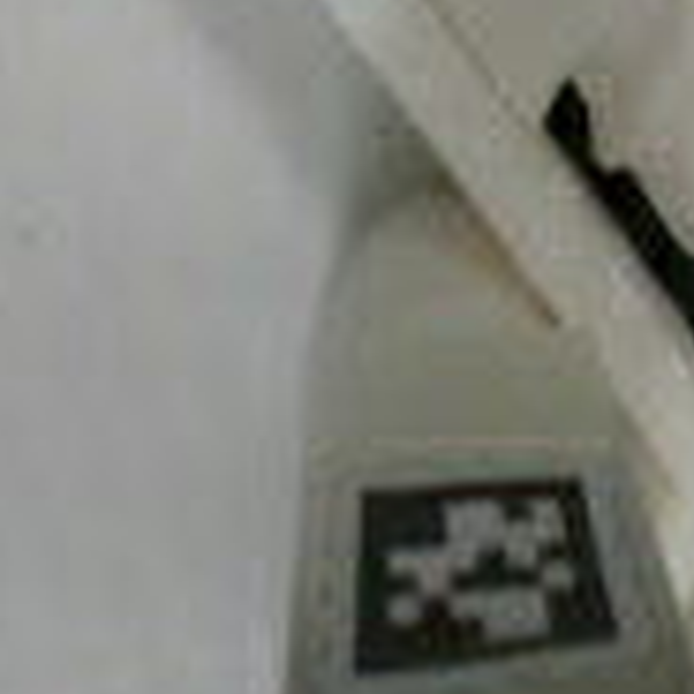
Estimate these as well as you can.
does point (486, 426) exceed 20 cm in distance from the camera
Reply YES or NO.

NO.

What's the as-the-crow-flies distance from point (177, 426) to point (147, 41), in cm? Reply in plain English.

Best guess: 3 cm.

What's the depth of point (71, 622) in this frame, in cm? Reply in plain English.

About 16 cm from the camera.

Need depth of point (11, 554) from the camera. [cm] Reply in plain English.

Roughly 16 cm from the viewpoint.

